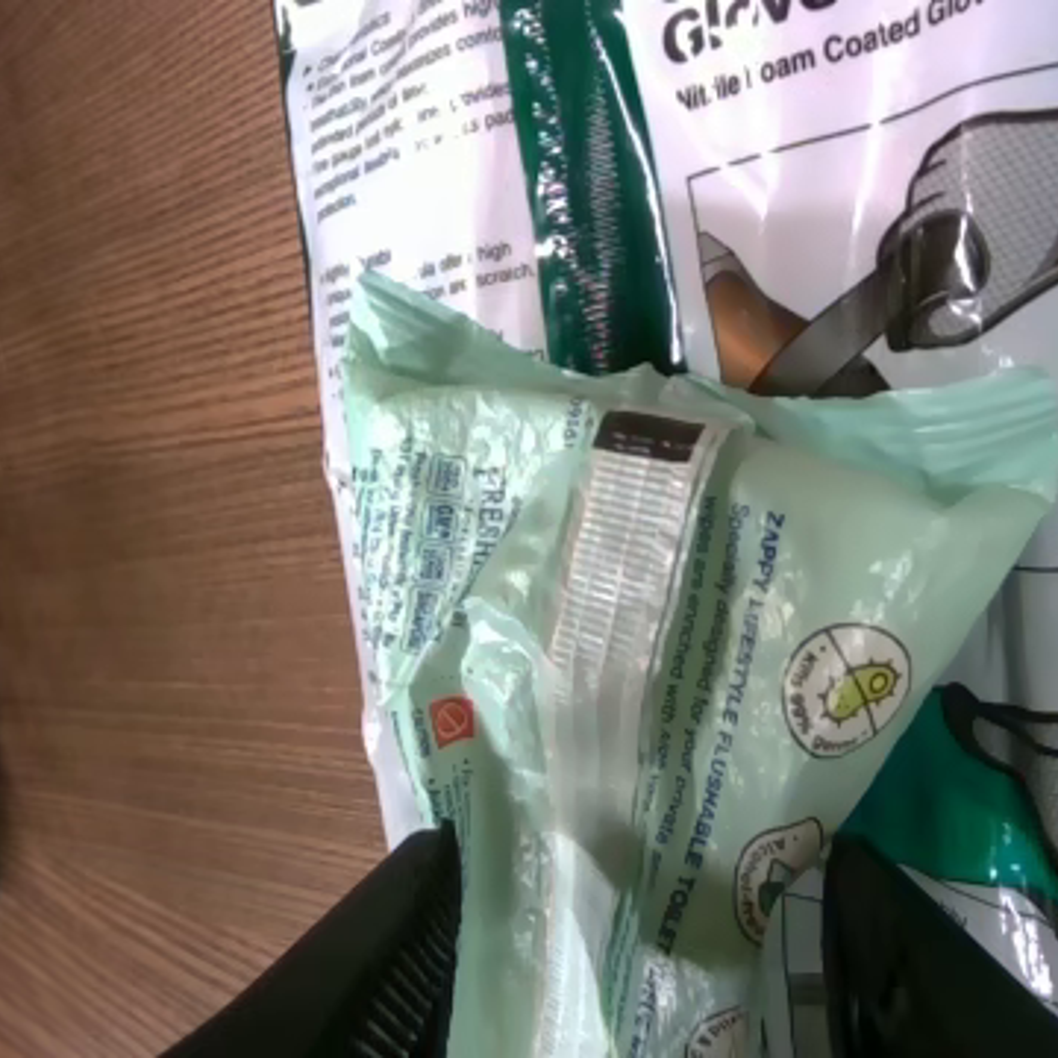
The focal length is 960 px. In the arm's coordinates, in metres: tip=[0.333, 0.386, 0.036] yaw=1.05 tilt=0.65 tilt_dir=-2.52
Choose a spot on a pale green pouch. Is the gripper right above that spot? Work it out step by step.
Pale green pouch: pixel (680, 706)
Going straight down, the gripper lands at: (637, 876)
Error right in the image ≈ 0.005 m
Error up in the image ≈ 0.019 m
Image right, in the arm's axes = (cos(yaw), sin(yaw)) = (cos(1.05), sin(1.05)) = (0.498, 0.867)
Image up, in the arm's axes = (-sin(yaw), cos(yaw)) = (-0.867, 0.498)
Move = error right · image right + error up · image up = 0.005 · (0.498, 0.867) + 0.019 · (-0.867, 0.498) = (-0.014, 0.014) m
New position = tip + move = (0.333, 0.386) + (-0.014, 0.014) = (0.319, 0.400) m
Length of the move = √((-0.014)² + 0.014²) = 0.01980 m
Lined up (within 0.02 m)? 0.01980 < 0.02, so yes
